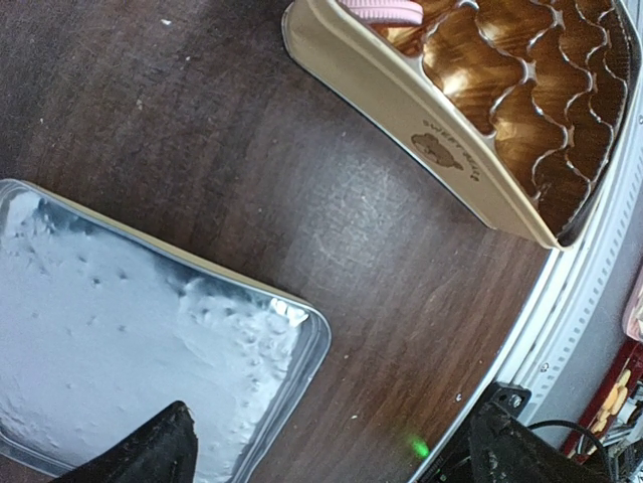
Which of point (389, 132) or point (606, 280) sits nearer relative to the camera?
point (389, 132)

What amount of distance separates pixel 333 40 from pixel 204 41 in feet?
0.208

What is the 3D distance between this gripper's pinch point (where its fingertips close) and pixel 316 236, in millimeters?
94

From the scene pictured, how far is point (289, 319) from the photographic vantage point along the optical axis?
0.167 metres

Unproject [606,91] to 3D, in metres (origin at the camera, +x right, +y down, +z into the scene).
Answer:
(0.174, -0.101, 0.146)

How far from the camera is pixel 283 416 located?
181mm

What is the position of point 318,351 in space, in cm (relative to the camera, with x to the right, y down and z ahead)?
(-0.6, 5.1, 17.0)

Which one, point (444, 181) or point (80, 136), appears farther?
point (444, 181)

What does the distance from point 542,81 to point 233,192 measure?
175 mm

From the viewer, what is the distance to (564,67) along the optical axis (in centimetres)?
13.1

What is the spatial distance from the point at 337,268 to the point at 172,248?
3.20 inches

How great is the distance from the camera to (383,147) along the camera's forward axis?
162 millimetres

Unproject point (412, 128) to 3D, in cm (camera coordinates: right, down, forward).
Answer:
(3.6, -5.4, 13.8)

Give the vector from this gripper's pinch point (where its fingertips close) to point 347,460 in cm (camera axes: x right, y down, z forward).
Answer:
(1.2, 10.2, 12.6)

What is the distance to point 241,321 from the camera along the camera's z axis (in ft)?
0.525

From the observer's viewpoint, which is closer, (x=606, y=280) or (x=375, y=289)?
(x=375, y=289)

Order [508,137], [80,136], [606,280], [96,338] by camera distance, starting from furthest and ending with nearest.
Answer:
[606,280]
[508,137]
[96,338]
[80,136]

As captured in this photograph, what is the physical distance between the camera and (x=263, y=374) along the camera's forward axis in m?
0.173

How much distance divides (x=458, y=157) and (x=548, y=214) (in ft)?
0.253

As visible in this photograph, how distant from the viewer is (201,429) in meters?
0.171

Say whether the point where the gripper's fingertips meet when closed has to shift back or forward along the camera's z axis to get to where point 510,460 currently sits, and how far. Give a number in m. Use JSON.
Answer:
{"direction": "back", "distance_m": 0.026}

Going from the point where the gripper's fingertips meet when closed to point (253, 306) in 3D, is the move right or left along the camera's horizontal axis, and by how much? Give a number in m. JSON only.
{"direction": "left", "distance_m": 0.038}

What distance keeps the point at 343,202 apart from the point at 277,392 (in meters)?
0.111

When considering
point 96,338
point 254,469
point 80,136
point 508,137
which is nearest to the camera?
point 80,136

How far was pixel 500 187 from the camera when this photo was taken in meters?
0.133

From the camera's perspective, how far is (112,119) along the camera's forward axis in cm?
11.8

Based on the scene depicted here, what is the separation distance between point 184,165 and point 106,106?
46 mm
